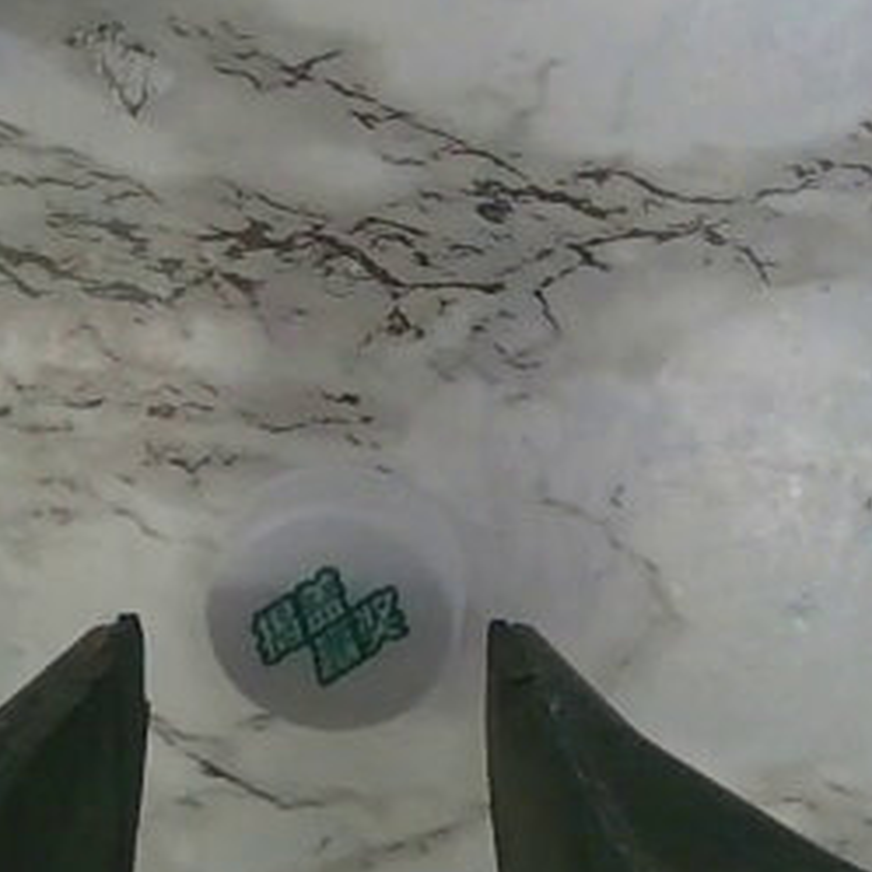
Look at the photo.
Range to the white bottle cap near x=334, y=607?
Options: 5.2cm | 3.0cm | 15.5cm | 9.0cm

15.5cm

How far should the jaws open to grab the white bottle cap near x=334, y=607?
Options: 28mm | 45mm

28mm

